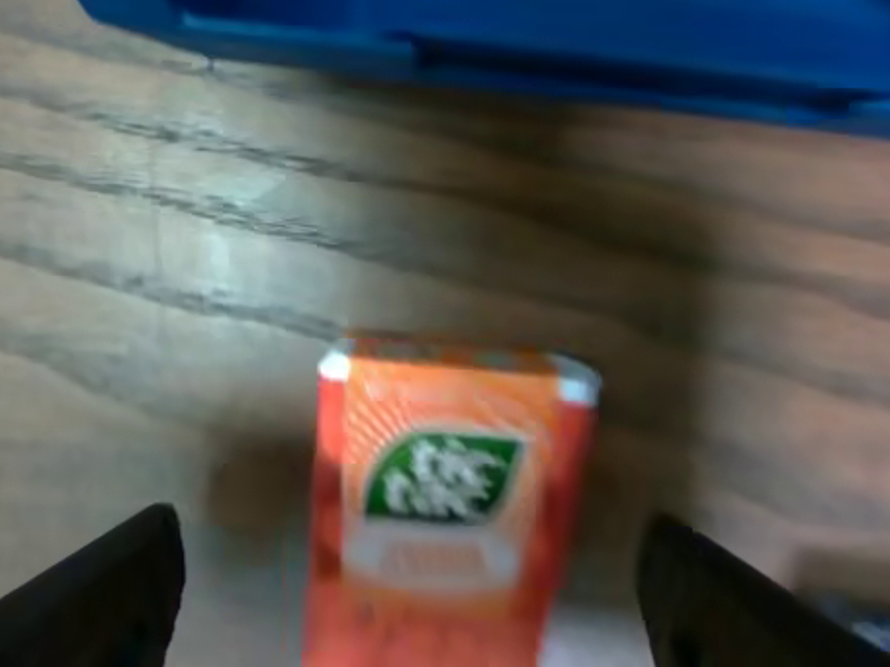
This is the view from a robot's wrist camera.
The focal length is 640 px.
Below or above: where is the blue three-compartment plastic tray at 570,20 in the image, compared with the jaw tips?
above

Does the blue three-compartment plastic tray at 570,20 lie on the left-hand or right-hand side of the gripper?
right

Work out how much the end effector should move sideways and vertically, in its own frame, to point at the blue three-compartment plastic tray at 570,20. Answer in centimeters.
2.3 right, then 7.2 up

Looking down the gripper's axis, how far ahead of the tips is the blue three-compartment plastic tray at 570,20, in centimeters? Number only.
3.4

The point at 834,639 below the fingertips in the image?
yes

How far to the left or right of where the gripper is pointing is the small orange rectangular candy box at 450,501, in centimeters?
0.8 right

